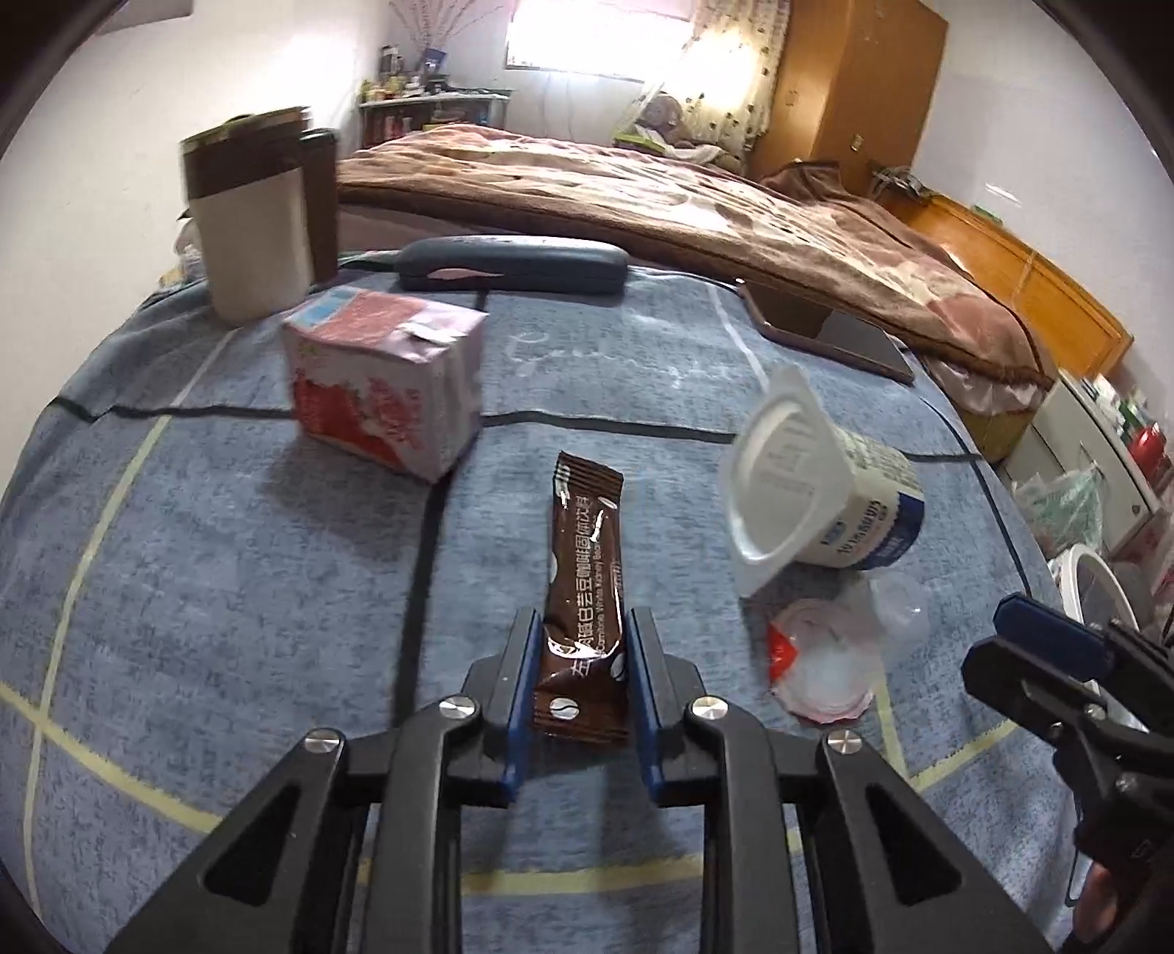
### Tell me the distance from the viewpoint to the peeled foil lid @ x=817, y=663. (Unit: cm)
around 12.9 centimetres

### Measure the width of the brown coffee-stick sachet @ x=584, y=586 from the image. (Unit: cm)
around 2.1 centimetres

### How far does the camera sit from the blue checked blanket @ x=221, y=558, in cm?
around 11.7 centimetres

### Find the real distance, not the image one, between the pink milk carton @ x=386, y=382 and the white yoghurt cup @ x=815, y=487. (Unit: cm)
around 13.2 centimetres

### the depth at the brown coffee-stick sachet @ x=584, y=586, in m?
around 0.128 metres

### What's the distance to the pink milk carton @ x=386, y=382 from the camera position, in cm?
around 12.5 centimetres

